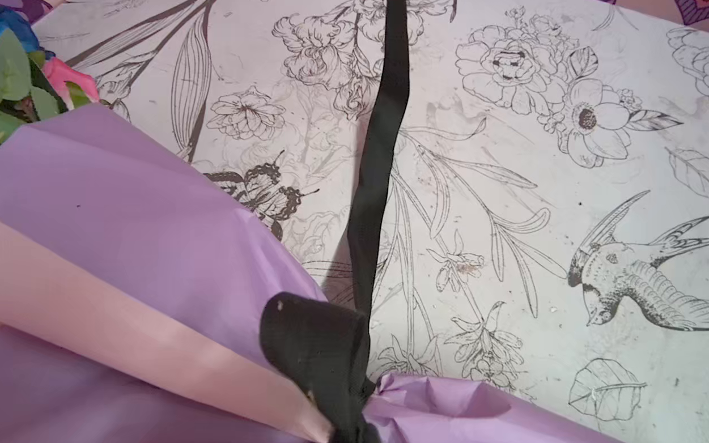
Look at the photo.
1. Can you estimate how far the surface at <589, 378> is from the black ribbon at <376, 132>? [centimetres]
Approx. 21.6 cm
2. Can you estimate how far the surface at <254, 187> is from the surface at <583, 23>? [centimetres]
Approx. 36.5 cm
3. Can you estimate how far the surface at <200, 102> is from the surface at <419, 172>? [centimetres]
Approx. 19.4 cm
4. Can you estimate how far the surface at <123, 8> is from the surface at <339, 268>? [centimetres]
Approx. 34.3 cm
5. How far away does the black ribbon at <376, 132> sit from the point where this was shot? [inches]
Approx. 12.2 in
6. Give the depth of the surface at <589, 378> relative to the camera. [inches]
Approx. 9.1 in
